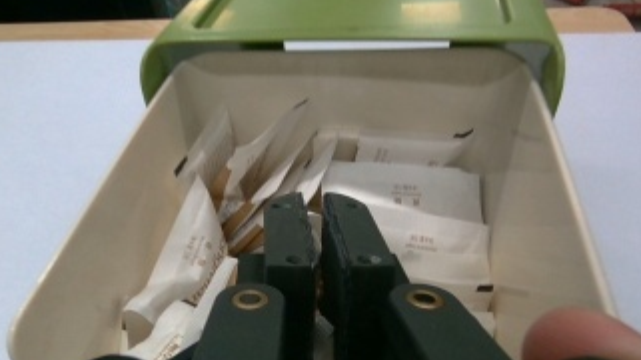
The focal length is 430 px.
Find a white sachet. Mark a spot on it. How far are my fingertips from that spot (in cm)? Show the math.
Where the fingertips would meet: pixel (310, 237), depth: about 11.2 cm
White sachet: pixel (194, 253), depth: about 16.4 cm
Forward = object depth - fingertip depth = 16.4 - 11.2 = 5.2 cm
Right of the fingertips: about -4.0 cm
Down from the fingertips: about 1.0 cm
Distance = sqrt(forward^2 + right^2 + down^2) = sqrt(5.2^2 + (-4.0)^2 + 1.0^2) = 6.6 cm
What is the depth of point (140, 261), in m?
0.155
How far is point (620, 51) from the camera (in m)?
0.346
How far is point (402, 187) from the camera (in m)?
0.178
